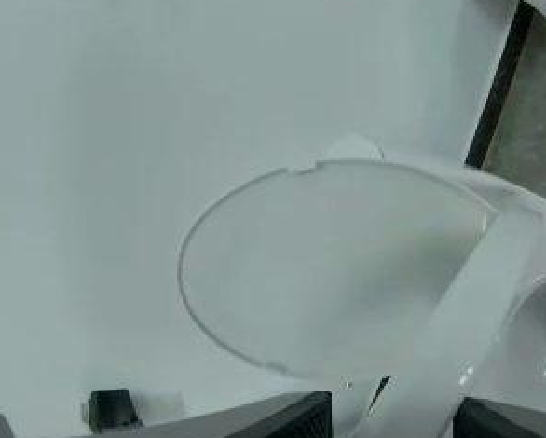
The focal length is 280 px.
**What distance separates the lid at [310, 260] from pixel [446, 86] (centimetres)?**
60.3

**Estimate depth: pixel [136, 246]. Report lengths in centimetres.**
58.8

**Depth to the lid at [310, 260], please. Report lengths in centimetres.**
34.3

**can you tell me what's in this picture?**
a big pale oval piece with a thin rim against a white surface, with a glossy white strip on the right, a small black object at the lower left and dark gripper tips along the bottom.

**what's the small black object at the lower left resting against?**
a plain white surface

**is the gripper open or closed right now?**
it's at least partly open, since its two tips are apart.

